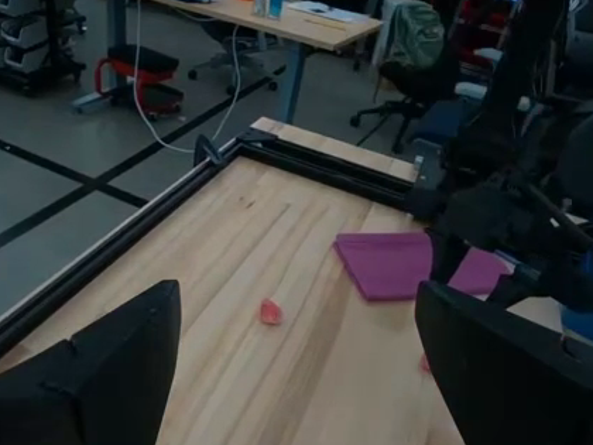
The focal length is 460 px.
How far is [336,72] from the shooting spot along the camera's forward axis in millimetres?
4130

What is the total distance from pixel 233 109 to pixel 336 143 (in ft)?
7.70

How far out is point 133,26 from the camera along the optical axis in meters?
3.48

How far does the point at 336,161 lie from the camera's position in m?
0.82

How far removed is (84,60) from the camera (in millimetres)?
3181

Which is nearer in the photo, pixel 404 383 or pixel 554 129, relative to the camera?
pixel 554 129

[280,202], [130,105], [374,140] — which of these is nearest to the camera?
[280,202]

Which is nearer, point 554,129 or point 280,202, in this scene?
point 554,129

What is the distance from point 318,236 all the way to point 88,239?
4.668 ft

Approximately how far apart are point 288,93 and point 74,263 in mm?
2032

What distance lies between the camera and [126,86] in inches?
109.97

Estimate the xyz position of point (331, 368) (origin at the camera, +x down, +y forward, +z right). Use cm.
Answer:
(15.0, 47.5, 3.5)

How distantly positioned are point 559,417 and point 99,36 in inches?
166.86

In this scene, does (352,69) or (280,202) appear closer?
(280,202)

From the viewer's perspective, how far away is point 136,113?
109.85 inches

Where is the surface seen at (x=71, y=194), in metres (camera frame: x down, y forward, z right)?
(-0.128, 1.997, -1.024)

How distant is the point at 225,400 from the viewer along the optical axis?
41.8cm

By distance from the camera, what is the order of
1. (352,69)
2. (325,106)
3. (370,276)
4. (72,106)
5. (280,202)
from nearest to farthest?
(370,276)
(280,202)
(72,106)
(325,106)
(352,69)

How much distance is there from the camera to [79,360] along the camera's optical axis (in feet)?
0.21

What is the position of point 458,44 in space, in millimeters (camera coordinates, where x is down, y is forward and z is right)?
(-1227, 3253, 1107)

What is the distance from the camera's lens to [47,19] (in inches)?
105.69

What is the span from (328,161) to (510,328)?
750mm
